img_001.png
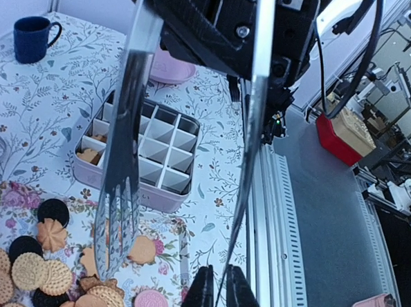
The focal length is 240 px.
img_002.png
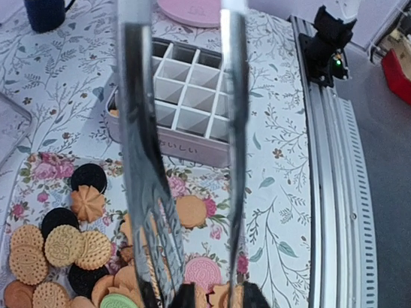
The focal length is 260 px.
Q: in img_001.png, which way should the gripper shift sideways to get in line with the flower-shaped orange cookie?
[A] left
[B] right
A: [A] left
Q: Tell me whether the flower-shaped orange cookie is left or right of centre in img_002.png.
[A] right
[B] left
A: [B] left
